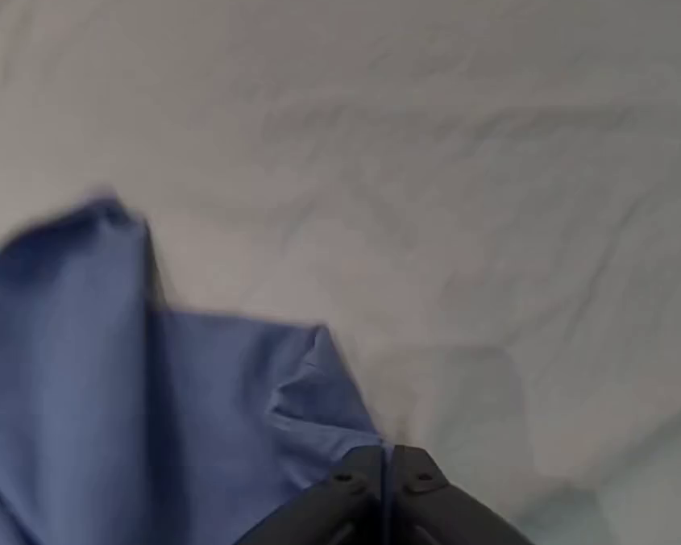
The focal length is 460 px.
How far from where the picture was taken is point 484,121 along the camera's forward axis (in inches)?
8.51

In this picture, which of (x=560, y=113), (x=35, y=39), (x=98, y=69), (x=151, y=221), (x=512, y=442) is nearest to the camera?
(x=512, y=442)

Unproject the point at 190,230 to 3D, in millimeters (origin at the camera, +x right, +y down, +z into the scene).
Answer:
(-65, -17, 191)

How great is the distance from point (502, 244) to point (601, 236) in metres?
0.049

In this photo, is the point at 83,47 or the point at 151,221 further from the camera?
the point at 83,47

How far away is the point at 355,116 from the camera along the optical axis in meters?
0.220

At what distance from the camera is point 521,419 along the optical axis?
146 millimetres

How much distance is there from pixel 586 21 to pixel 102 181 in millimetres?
338

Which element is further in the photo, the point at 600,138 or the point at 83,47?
the point at 83,47

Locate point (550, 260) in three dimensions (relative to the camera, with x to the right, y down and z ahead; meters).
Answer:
(0.087, -0.005, 0.176)

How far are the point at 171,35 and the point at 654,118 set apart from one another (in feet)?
1.026

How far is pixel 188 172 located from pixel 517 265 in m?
0.154

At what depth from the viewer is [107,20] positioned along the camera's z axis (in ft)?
0.948

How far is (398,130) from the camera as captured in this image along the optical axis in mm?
214

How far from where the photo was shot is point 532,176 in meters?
0.198

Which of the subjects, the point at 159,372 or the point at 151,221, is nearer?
the point at 159,372

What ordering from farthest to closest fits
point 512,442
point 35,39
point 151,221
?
point 35,39 > point 151,221 > point 512,442

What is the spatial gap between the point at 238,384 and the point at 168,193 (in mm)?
97

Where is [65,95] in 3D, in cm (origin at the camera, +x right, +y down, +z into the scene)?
(-17.7, -10.9, 24.5)

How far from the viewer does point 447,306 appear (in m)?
0.169

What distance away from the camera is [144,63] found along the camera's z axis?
25.4 centimetres

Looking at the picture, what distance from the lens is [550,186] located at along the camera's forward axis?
194mm

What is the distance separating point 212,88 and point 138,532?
0.216 m
